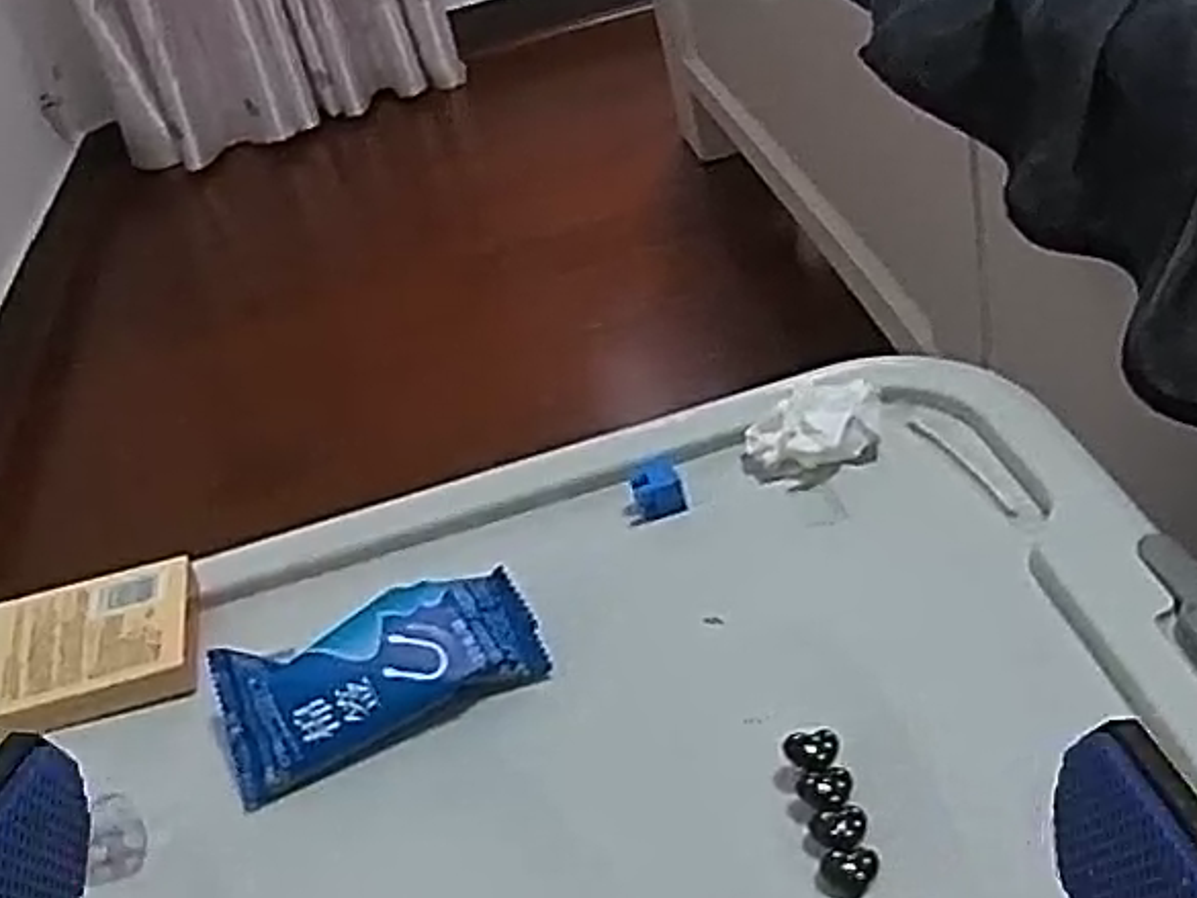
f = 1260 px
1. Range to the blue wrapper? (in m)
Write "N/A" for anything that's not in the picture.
Around 0.434 m.
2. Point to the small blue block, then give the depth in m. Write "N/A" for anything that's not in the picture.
(653, 487), 0.500 m
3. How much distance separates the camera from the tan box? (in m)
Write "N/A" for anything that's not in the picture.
Around 0.488 m.
